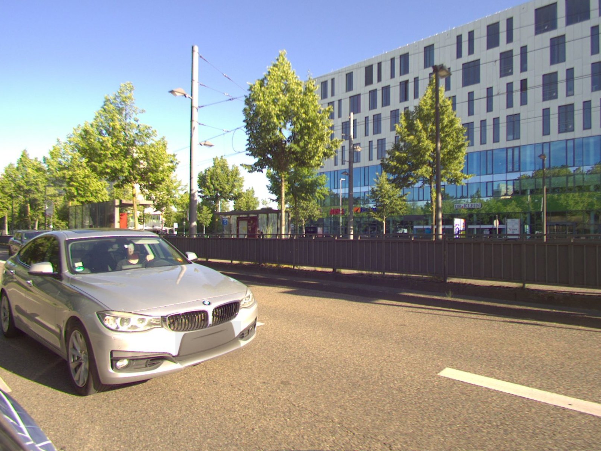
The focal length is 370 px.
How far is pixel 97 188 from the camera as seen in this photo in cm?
2487

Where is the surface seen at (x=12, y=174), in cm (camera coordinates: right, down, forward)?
(-2321, -402, 3086)

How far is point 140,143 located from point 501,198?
120 feet

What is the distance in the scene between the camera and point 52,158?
2439 cm

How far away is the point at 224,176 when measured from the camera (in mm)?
33464

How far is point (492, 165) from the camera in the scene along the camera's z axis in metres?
41.0

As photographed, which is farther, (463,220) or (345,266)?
(463,220)

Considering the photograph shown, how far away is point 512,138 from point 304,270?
38976 millimetres

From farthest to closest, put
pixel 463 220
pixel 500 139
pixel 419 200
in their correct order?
pixel 419 200 → pixel 500 139 → pixel 463 220

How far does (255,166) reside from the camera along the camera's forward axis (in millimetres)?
12006

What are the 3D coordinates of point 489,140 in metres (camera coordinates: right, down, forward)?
(21.02, -9.15, 41.10)

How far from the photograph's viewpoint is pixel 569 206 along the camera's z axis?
35908mm

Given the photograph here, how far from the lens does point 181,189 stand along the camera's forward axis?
4123cm

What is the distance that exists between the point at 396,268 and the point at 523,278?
250 centimetres

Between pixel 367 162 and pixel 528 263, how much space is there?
153ft

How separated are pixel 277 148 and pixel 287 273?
4591 millimetres

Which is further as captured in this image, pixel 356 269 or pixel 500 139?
pixel 500 139

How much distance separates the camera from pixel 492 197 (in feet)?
134

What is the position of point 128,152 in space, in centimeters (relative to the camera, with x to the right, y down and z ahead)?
(-840, -349, 1854)

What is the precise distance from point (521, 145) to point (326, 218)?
1075 inches

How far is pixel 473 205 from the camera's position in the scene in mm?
41925

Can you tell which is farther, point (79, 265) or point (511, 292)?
point (511, 292)

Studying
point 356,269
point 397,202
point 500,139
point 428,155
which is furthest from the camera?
point 500,139
